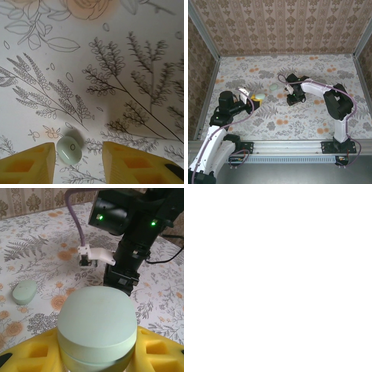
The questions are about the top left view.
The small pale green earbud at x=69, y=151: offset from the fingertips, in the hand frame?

0.6 centimetres left, 1.0 centimetres down, 0.7 centimetres forward

